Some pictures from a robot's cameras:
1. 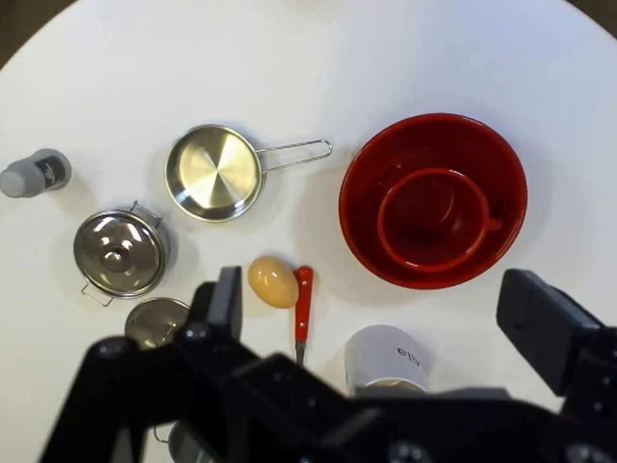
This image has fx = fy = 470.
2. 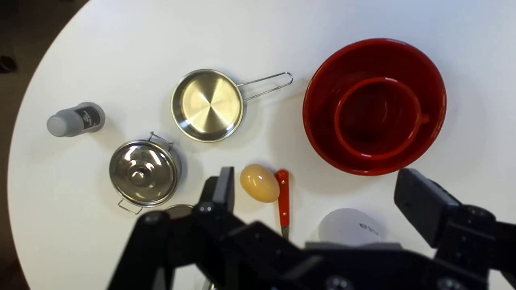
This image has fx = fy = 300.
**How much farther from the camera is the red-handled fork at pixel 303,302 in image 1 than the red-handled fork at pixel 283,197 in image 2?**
0.081 meters

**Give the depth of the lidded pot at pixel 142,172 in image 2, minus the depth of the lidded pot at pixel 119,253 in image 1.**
-0.076 meters

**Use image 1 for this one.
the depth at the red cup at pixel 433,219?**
Approx. 0.472 meters

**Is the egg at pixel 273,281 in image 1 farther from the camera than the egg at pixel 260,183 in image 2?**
Yes

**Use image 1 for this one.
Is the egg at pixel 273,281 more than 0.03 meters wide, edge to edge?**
Yes

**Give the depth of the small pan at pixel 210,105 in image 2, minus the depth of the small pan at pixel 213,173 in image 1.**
-0.072 meters

